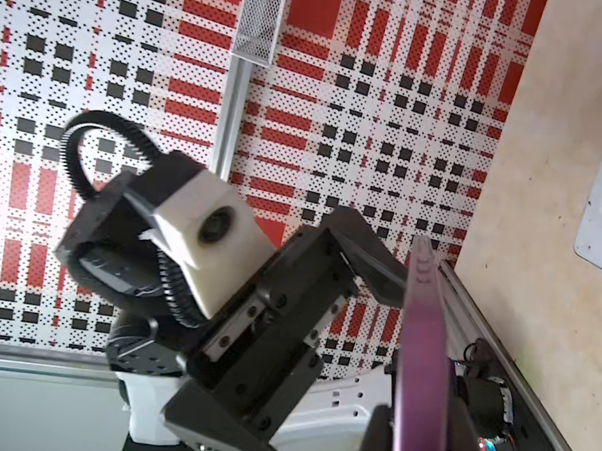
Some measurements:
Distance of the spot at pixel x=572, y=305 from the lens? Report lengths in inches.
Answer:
Roughly 16.7 inches.
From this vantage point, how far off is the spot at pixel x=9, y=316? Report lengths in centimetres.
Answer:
83.1 centimetres or so.
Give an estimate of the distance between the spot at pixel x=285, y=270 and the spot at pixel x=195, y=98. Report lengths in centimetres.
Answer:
Somewhere around 50.9 centimetres.
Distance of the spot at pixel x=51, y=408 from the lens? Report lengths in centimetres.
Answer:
Maybe 88.8 centimetres.
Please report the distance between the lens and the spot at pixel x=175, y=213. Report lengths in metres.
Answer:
Around 0.208 metres.
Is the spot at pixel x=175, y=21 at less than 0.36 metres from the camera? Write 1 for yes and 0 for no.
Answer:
0
